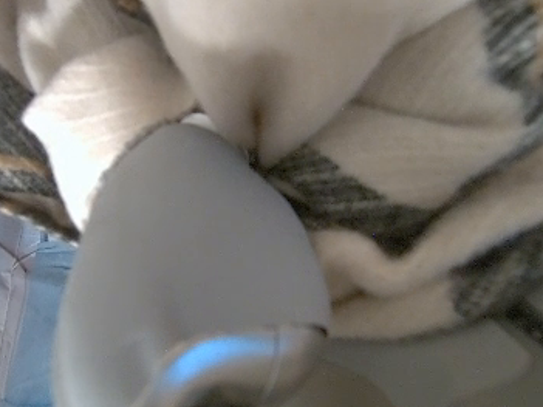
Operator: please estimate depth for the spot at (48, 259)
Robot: 63 cm
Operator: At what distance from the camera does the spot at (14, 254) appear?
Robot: 67 cm
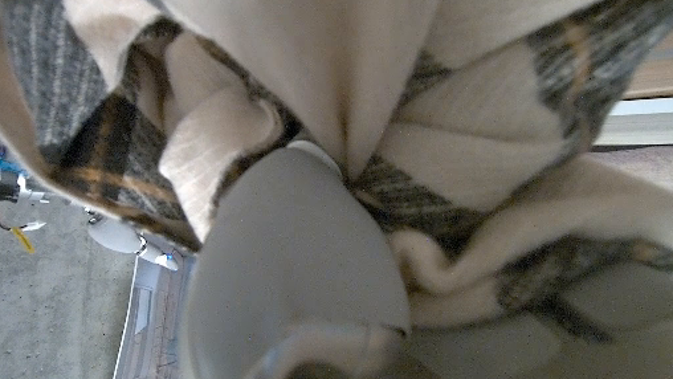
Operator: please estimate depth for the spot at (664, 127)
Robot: 44 cm
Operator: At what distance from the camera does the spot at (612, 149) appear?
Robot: 44 cm
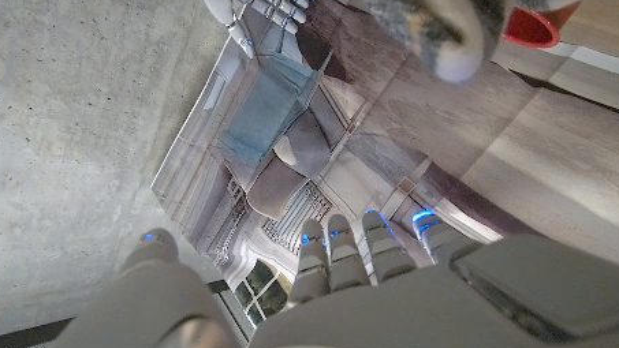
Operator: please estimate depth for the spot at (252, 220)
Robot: 85 cm
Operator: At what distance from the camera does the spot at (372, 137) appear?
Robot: 67 cm
